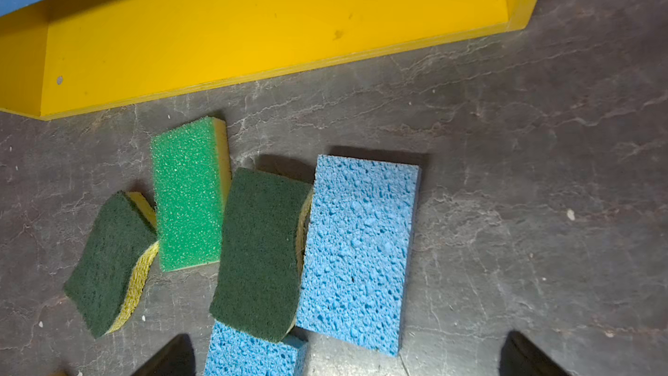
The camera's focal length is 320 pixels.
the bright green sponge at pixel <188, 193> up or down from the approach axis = down
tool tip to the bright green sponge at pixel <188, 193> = 22.0 cm
